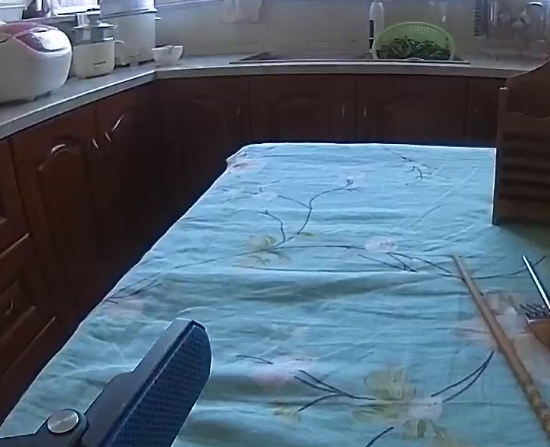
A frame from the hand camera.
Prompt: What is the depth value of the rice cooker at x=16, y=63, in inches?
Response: 42.0 inches

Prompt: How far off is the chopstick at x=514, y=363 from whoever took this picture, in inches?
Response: 10.9 inches

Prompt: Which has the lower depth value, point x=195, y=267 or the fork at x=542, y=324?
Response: The fork at x=542, y=324

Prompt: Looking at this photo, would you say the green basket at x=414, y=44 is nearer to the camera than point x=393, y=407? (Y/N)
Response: N

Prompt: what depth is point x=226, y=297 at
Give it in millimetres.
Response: 387 millimetres

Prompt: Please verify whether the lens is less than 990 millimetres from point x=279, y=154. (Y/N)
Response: Y

